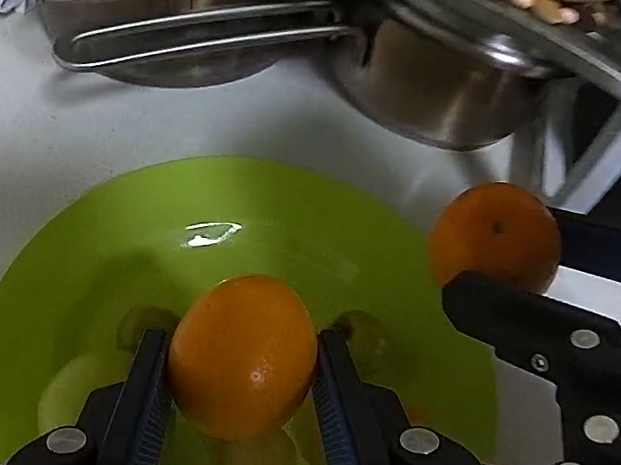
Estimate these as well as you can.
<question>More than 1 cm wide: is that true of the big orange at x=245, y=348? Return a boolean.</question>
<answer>true</answer>
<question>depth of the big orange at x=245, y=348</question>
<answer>100 mm</answer>
